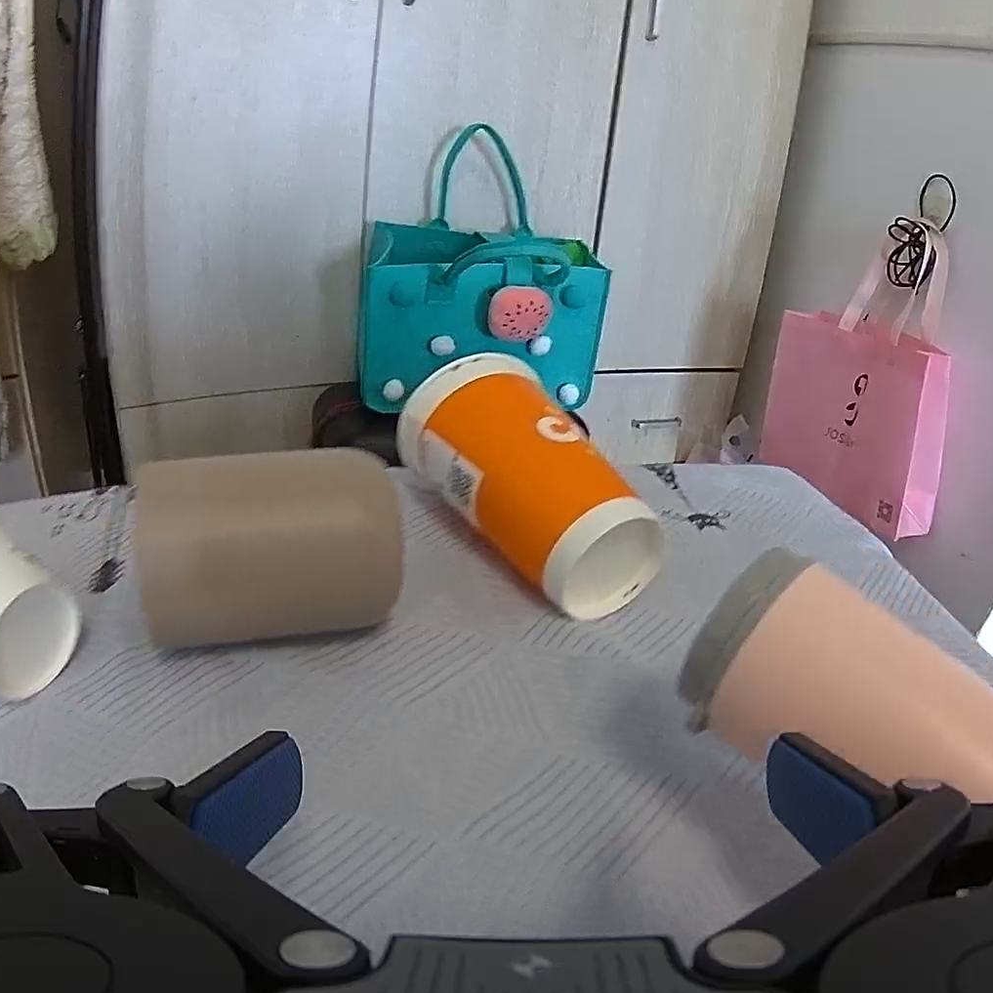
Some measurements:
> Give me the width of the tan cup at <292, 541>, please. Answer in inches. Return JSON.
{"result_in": 2.9}
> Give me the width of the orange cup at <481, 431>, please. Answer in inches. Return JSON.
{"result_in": 2.6}
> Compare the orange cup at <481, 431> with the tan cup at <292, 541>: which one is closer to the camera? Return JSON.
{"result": "tan cup"}
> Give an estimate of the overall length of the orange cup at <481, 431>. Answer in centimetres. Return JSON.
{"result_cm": 15.2}
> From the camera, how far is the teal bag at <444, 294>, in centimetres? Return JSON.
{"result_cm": 77.0}
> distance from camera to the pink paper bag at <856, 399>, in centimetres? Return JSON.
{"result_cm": 91.8}
